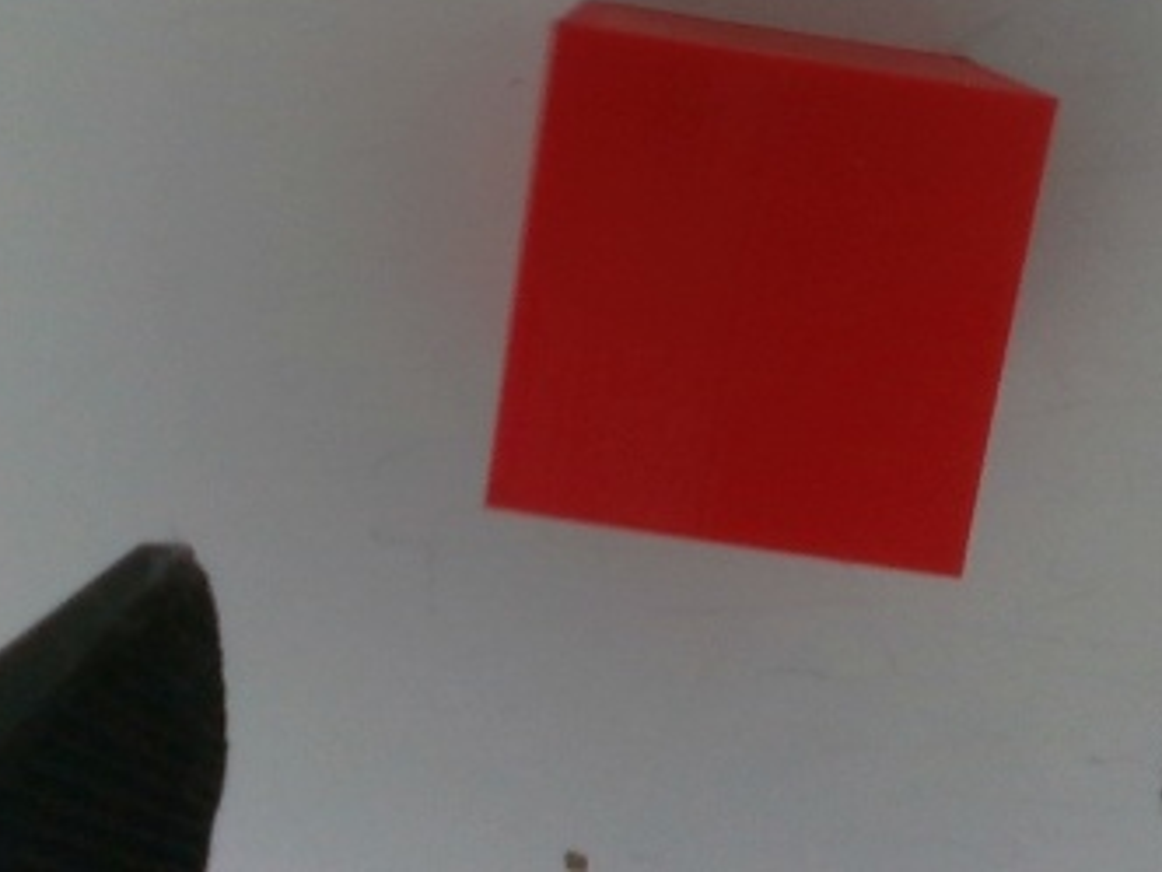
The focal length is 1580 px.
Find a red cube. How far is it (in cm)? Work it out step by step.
Pixel: (782, 183)
Opposite edges: (524, 251), (1005, 325)
Size in pixels = √((1005 − 524)² + (325 − 251)²) = 487 px
Actual size ≈ 4.7 cm
Distance = focal length × actual size ÷ size in pixels = 1580 × 4.7 ÷ 487 = 15.2 cm
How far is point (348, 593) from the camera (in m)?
0.211
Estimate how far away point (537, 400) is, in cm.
15.4
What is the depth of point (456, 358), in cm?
20.5
